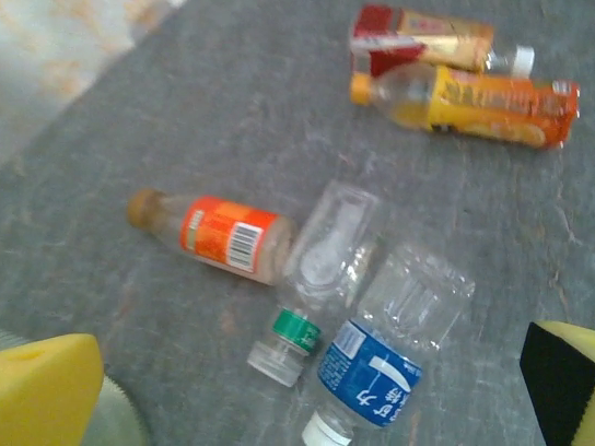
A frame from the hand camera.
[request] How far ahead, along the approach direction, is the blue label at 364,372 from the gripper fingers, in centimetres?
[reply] 13.2 cm
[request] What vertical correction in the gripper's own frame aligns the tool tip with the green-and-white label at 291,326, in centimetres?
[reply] down 16.0 cm
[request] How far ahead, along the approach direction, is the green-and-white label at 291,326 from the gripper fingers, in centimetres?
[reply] 17.0 cm
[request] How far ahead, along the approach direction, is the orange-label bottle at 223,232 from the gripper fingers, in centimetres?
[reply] 22.7 cm
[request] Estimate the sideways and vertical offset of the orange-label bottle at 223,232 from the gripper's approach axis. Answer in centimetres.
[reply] left 7.0 cm / down 11.5 cm
